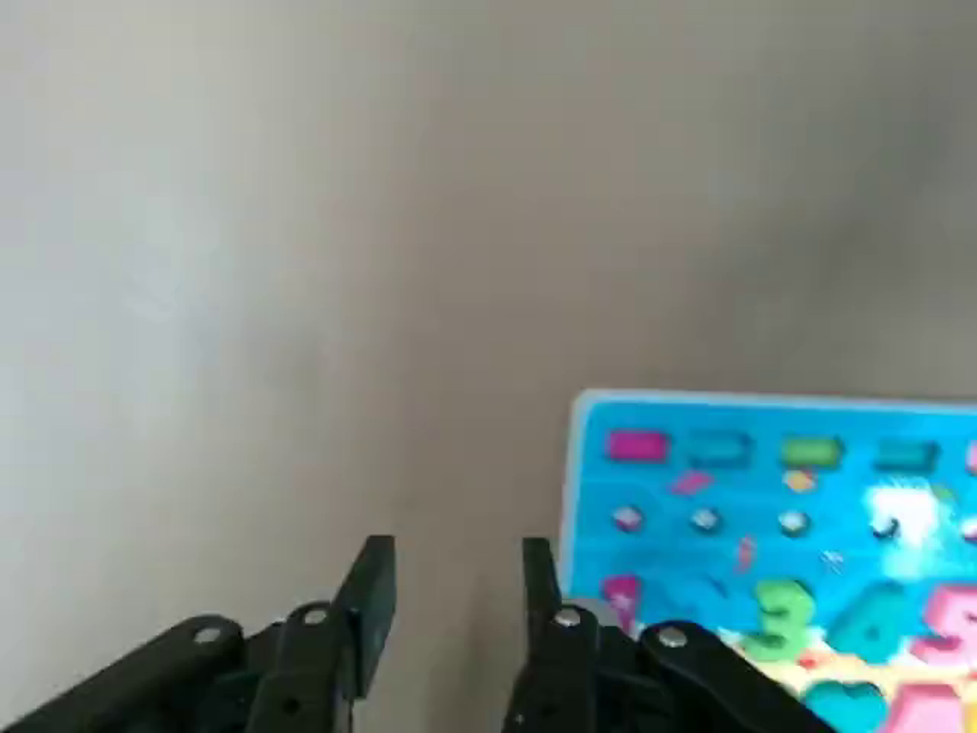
Operator: If one arm comes in from the left edge of the photo and another from the right, which arm is farther from the pink block at (x=643, y=446), right or left? Answer in JSON.
Robot: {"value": "left"}
Operator: From the viewpoint of someone looking back toward the camera, is the toy board at (x=796, y=526) on their left or right? Answer in JSON.
Robot: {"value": "left"}
Operator: For the longest reach from an image edge to the pink block at (x=643, y=446), should the arm enter from the right or left edge? Answer in JSON.
Robot: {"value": "left"}
